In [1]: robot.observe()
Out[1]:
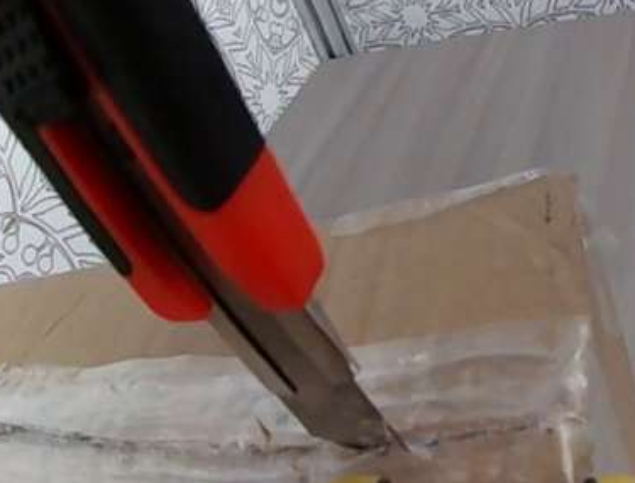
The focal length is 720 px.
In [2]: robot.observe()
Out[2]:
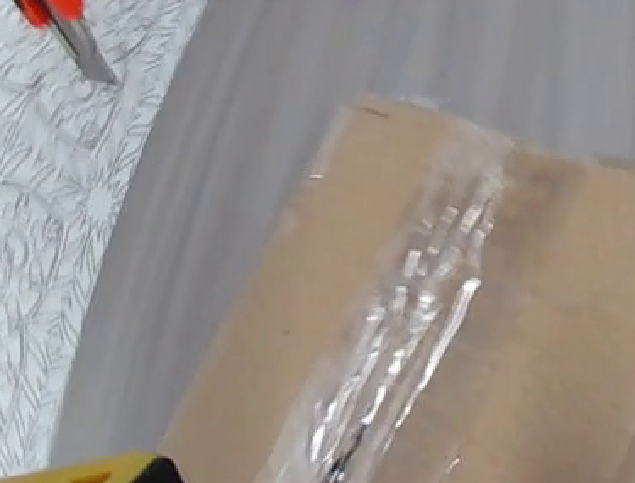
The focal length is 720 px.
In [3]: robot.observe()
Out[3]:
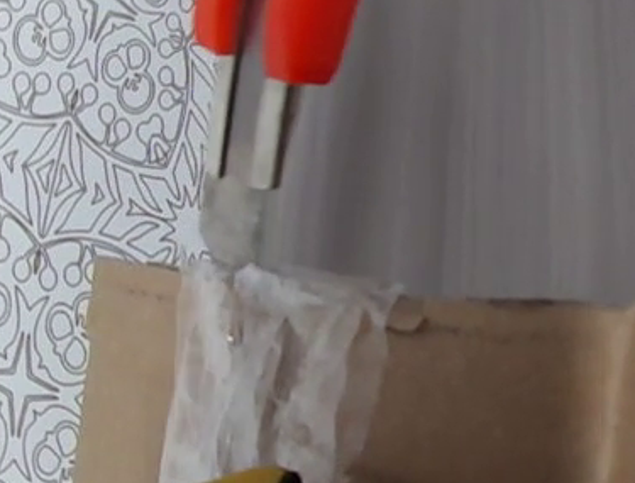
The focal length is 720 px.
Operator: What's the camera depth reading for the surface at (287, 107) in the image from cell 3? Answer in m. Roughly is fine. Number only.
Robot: 0.11
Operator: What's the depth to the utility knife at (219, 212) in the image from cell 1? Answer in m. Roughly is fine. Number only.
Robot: 0.08
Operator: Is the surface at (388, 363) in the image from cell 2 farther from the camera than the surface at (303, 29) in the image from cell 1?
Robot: No
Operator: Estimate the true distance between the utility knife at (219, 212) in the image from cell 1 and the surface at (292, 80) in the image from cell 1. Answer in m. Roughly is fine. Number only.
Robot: 0.65
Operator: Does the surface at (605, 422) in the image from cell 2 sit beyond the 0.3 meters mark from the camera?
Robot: No
